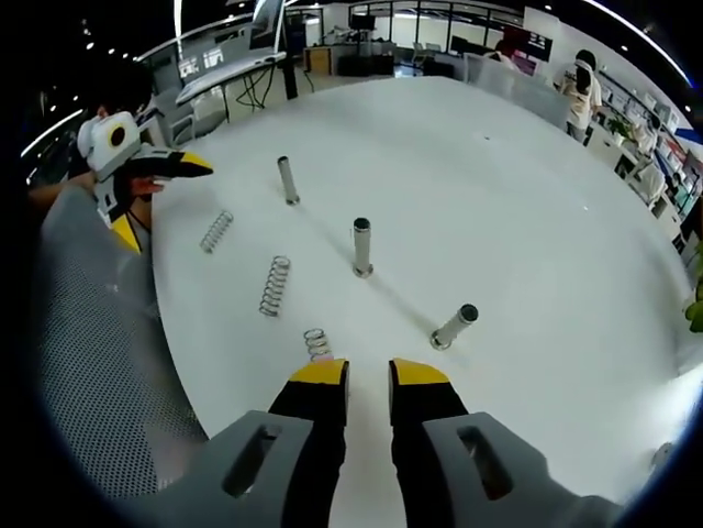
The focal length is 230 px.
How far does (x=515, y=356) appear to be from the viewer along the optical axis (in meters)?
0.150

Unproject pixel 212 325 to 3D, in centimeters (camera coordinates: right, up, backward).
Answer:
(-13.1, -5.7, -17.0)

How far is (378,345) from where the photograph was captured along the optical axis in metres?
0.164

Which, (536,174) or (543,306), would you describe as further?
(536,174)

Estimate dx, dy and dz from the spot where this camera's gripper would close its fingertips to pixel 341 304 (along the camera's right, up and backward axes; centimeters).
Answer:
(-2.0, 2.7, -5.8)

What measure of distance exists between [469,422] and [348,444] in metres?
0.110

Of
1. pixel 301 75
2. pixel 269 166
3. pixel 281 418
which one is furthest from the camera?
pixel 301 75

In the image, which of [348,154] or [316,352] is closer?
[316,352]

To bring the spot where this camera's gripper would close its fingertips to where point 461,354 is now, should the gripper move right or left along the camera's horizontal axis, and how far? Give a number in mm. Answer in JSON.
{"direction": "right", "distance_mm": 73}

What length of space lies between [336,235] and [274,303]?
3.43 inches

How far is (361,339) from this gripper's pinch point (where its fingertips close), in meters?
0.042

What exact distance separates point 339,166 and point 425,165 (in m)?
0.119

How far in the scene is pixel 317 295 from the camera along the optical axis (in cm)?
18.8

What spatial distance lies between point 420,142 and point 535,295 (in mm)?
291

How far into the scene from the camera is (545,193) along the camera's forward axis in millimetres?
281

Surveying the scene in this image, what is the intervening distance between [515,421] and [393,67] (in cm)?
540.0

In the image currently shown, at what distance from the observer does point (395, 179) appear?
277mm

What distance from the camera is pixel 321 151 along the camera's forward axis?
0.325 meters

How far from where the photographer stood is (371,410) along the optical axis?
0.136 metres

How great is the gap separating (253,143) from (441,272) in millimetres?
391

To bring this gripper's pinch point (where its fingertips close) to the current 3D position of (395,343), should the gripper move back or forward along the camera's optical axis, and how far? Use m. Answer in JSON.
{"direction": "forward", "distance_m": 0.039}

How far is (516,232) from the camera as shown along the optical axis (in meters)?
0.227

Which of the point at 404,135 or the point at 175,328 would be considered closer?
the point at 175,328

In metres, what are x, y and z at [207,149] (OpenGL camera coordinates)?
(-0.331, 0.239, -0.380)

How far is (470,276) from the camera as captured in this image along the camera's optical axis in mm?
196

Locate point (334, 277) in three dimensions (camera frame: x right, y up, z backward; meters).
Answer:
(-0.022, -0.015, -0.198)

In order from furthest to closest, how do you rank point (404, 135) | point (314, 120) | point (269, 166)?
point (314, 120), point (404, 135), point (269, 166)
